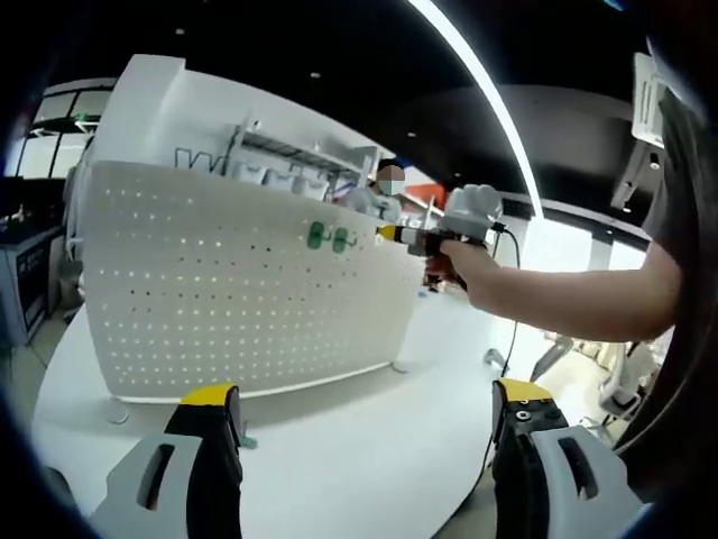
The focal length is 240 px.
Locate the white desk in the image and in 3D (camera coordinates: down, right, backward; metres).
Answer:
(336,448), at (0.287, -0.045, -0.315)

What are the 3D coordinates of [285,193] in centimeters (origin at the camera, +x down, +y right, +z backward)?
(-11.9, -11.5, -32.6)

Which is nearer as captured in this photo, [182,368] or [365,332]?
[182,368]

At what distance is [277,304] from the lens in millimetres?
372

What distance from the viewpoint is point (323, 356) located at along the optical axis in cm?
47.6

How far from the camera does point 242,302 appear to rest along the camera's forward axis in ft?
1.081

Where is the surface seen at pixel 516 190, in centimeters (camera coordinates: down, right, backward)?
(-172.4, 315.6, -394.7)

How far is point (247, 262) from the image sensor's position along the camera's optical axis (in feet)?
1.044

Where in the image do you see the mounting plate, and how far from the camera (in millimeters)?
[224,293], 306 millimeters

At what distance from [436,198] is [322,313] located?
488.0 centimetres

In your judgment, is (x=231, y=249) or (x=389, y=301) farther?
(x=389, y=301)

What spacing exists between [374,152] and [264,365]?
299.9 cm

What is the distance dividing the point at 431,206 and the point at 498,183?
1673 mm

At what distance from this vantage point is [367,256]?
474 millimetres

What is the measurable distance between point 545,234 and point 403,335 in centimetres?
552.3

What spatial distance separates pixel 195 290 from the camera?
0.275m

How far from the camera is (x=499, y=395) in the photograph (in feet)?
0.278

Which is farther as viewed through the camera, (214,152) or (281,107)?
(281,107)

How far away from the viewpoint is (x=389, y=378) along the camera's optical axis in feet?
1.891
